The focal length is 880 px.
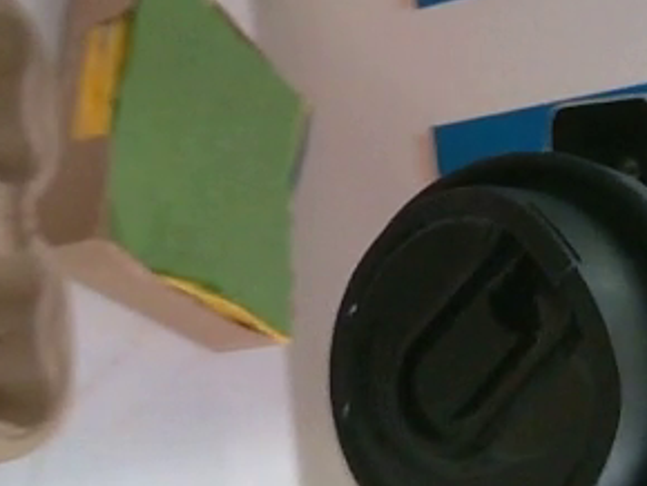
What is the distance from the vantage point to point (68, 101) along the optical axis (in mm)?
513

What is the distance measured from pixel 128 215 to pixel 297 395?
1.246 feet

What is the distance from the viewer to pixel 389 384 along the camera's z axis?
0.582 ft

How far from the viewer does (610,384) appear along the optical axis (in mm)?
141

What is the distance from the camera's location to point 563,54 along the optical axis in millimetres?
751

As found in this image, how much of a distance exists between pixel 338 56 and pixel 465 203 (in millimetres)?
687

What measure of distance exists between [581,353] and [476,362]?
0.075ft

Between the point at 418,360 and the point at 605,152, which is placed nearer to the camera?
the point at 418,360

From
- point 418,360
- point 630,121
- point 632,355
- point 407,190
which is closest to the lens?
point 632,355

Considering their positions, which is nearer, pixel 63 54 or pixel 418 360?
pixel 418 360

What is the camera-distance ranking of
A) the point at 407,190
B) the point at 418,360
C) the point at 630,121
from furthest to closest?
1. the point at 407,190
2. the point at 630,121
3. the point at 418,360

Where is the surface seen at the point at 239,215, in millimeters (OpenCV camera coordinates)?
(-56, -18, 590)

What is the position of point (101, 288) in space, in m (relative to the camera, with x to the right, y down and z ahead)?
(-0.134, 0.028, 0.530)

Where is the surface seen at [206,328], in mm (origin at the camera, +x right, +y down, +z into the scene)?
(-79, 58, 592)

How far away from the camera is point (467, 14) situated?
788 mm

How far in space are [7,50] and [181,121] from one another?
0.148 metres

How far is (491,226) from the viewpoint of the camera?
163mm

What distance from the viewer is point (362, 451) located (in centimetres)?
18.2

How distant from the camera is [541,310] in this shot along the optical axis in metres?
0.156

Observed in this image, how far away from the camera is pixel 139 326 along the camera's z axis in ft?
1.867

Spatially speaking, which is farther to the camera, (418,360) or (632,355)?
(418,360)

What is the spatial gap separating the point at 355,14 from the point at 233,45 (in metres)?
0.253

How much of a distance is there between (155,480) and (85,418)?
76 mm
